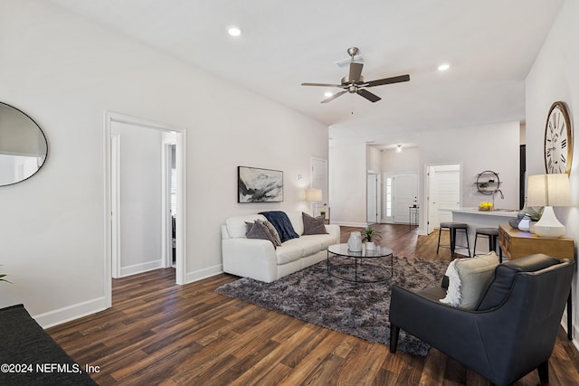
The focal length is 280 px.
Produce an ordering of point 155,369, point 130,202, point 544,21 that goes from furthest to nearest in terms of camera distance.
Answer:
point 130,202 > point 544,21 > point 155,369

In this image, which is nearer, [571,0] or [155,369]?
[155,369]

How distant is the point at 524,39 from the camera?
324 centimetres

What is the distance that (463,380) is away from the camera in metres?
1.86

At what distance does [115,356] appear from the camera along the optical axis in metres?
2.14

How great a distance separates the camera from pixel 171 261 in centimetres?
470

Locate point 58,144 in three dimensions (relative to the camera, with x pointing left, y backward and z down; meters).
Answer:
(2.19, -2.69, -0.46)

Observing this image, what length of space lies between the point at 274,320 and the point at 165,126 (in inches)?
104

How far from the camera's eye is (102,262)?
2.99 meters

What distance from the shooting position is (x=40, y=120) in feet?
8.48

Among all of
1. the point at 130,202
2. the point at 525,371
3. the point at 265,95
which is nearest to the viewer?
the point at 525,371

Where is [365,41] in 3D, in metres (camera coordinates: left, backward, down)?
(-0.88, -3.26, -1.74)

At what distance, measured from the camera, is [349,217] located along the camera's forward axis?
983cm

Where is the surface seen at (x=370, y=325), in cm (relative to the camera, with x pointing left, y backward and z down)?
(-73, -256, 120)

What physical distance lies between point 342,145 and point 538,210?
22.4ft

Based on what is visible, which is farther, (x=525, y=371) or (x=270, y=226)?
(x=270, y=226)

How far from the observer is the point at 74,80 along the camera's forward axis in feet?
9.14

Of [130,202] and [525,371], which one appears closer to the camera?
[525,371]

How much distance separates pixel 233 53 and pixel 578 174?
3697 millimetres

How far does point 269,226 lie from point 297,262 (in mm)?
679

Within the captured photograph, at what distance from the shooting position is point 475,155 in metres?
7.43

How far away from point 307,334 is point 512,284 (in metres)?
1.61

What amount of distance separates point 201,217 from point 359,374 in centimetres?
288
